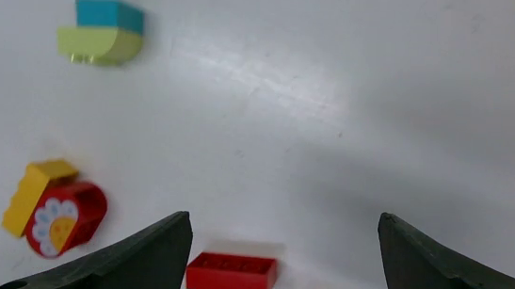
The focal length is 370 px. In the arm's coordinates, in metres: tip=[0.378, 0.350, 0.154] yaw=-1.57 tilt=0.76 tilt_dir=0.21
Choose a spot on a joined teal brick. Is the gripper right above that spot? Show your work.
Joined teal brick: pixel (111, 12)
Going straight down, the gripper lands at: (324, 177)
Offset right in the picture ≈ -0.141 m
Offset up in the picture ≈ 0.114 m
Picture right, in the arm's axes = (cos(yaw), sin(yaw)) = (cos(-1.57), sin(-1.57)) = (0.001, -1.000)
Picture up, in the arm's axes = (-sin(yaw), cos(yaw)) = (1.000, 0.001)
Move = offset right × picture right + offset up × picture up = -0.141 × (0.001, -1.000) + 0.114 × (1.000, 0.001) = (0.114, 0.141) m
Goal = tip + move = (0.378, 0.350) + (0.114, 0.141) = (0.492, 0.491) m
Distance to move = √(0.114² + 0.141²) = 0.181 m
Lined up (within 0.02 m)? 0.181 ≥ 0.02, so no
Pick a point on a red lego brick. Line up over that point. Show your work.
Red lego brick: pixel (221, 275)
Going straight down, the gripper lands at: (324, 177)
Offset right in the picture ≈ -0.071 m
Offset up in the picture ≈ -0.071 m
Picture right, in the arm's axes = (cos(yaw), sin(yaw)) = (cos(-1.57), sin(-1.57)) = (0.001, -1.000)
Picture up, in the arm's axes = (-sin(yaw), cos(yaw)) = (1.000, 0.001)
Move = offset right × picture right + offset up × picture up = -0.071 × (0.001, -1.000) + (-0.071) × (1.000, 0.001) = (-0.071, 0.071) m
Goal = tip + move = (0.378, 0.350) + (-0.071, 0.071) = (0.307, 0.421) m
Distance to move = √((-0.071)² + 0.071²) = 0.100 m
Lined up to begin with (within 0.02 m)? 0.100 ≥ 0.02, so no
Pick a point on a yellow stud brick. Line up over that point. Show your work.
Yellow stud brick: pixel (55, 172)
Going straight down, the gripper lands at: (324, 177)
Offset right in the picture ≈ -0.210 m
Offset up in the picture ≈ 0.001 m
Picture right, in the arm's axes = (cos(yaw), sin(yaw)) = (cos(-1.57), sin(-1.57)) = (0.001, -1.000)
Picture up, in the arm's axes = (-sin(yaw), cos(yaw)) = (1.000, 0.001)
Move = offset right × picture right + offset up × picture up = -0.210 × (0.001, -1.000) + 0.001 × (1.000, 0.001) = (0.001, 0.210) m
Goal = tip + move = (0.378, 0.350) + (0.001, 0.210) = (0.379, 0.560) m
Distance to move = √(0.001² + 0.210²) = 0.210 m
Lined up to begin with (within 0.02 m)? 0.210 ≥ 0.02, so no
